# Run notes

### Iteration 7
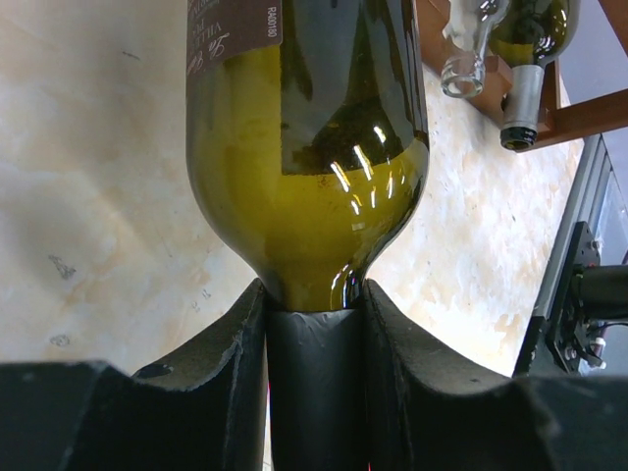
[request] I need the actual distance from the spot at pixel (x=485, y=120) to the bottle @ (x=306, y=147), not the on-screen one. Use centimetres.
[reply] About 34.2 cm.
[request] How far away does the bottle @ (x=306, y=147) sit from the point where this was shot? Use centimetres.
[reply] About 10.2 cm.

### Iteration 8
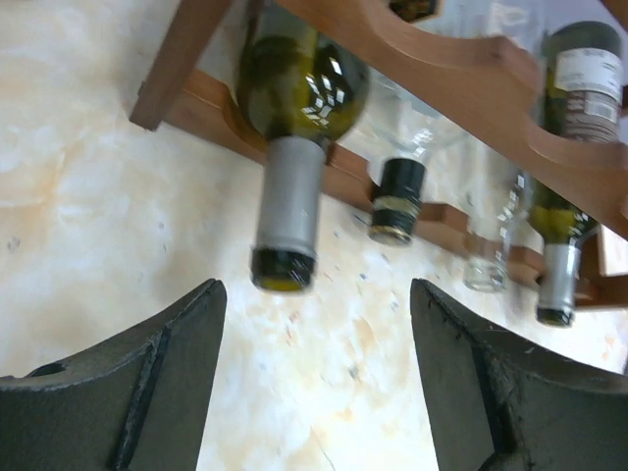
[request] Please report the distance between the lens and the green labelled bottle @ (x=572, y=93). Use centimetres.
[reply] About 38.4 cm.
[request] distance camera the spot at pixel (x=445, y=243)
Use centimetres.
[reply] About 33.3 cm.
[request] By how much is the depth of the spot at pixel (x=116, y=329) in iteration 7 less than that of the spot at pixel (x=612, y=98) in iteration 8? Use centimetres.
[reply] 21.6 cm.
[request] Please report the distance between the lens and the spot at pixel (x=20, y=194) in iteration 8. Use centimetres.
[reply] About 19.6 cm.
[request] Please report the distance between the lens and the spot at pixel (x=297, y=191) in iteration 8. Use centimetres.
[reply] About 18.7 cm.
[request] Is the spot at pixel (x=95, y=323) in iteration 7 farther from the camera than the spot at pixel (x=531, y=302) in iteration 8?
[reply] No.
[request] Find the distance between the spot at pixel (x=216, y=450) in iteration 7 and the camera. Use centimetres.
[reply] About 6.4 cm.
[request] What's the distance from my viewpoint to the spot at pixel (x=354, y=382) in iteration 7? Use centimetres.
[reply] About 11.1 cm.
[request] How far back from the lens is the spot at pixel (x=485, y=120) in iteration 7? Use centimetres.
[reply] About 39.1 cm.
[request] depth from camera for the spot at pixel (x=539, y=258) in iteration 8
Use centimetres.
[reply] About 34.8 cm.
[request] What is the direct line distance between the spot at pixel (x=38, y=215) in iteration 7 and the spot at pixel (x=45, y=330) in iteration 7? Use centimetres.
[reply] About 4.0 cm.
